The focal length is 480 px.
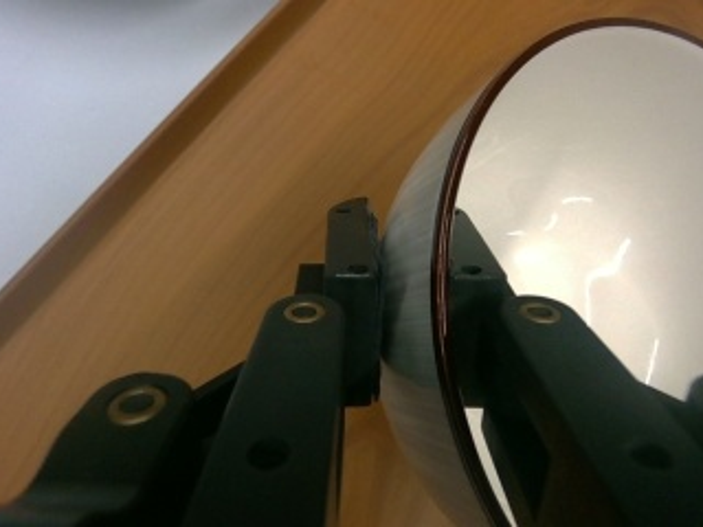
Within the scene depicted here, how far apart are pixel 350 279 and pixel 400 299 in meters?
0.011

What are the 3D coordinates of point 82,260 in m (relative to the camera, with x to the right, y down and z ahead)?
(-0.093, -0.001, 0.166)

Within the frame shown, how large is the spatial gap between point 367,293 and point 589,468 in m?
0.046

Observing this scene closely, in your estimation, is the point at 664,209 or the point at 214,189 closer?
the point at 664,209

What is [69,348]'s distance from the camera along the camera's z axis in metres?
0.162

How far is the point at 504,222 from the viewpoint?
0.133 metres

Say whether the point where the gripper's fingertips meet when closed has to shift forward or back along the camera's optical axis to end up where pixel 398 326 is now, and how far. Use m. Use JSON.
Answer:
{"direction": "back", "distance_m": 0.020}

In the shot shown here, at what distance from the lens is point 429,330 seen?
3.01 inches

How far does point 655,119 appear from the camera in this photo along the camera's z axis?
4.21 inches

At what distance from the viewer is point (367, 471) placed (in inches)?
6.50

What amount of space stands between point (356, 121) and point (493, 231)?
8.0 centimetres

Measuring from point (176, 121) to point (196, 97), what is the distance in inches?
0.45

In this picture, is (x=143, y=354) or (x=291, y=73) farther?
(x=291, y=73)

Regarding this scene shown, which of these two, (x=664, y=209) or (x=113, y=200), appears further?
(x=113, y=200)

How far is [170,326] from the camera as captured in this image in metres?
0.166

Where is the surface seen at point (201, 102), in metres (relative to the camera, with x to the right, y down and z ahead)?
(-0.054, -0.058, 0.173)

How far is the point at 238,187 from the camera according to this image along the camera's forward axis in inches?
7.01

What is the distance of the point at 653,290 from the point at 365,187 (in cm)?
10.2

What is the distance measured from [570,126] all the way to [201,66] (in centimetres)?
14.3

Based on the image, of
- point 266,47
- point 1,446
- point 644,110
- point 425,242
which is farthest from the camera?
point 266,47

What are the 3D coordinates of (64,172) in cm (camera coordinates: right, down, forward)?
(-10.5, -3.3, 17.5)

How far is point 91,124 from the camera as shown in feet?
0.588

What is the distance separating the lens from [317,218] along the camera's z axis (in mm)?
179

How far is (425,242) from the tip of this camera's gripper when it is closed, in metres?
0.023

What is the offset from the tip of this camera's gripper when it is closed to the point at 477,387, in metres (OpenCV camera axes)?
(0.014, 0.025, -0.030)

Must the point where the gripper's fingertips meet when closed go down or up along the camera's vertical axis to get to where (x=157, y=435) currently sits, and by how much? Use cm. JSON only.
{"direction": "down", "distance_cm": 2.5}

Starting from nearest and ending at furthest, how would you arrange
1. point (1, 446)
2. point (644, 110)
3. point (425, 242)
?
1. point (425, 242)
2. point (644, 110)
3. point (1, 446)
